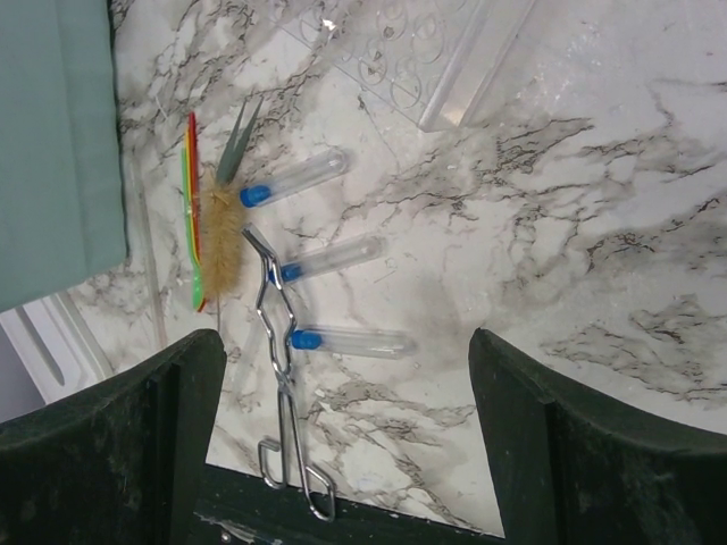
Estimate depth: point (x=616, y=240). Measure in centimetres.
It's 19.6 cm away.
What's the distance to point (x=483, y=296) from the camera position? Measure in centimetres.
It's about 23.9 cm away.
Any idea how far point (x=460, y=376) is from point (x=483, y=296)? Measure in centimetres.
approx 4.8 cm
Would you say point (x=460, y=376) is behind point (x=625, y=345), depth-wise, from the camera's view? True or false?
True.
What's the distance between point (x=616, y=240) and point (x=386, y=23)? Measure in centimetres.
roughly 14.1 cm
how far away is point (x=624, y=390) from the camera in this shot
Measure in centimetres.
Around 21.1 cm.
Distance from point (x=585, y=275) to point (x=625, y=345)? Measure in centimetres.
About 3.4 cm.
